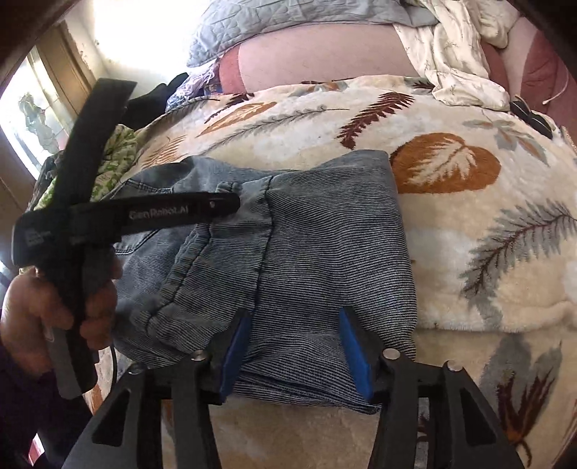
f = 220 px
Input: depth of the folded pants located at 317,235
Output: 13.7 centimeters
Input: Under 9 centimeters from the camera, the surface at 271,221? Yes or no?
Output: No
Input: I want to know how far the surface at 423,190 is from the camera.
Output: 16.5 centimeters
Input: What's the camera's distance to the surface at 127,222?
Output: 9.3 centimeters
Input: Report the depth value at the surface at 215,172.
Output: 22.1 centimeters
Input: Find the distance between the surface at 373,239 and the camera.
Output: 12.1 centimeters
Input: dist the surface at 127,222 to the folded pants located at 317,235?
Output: 11.3 centimeters
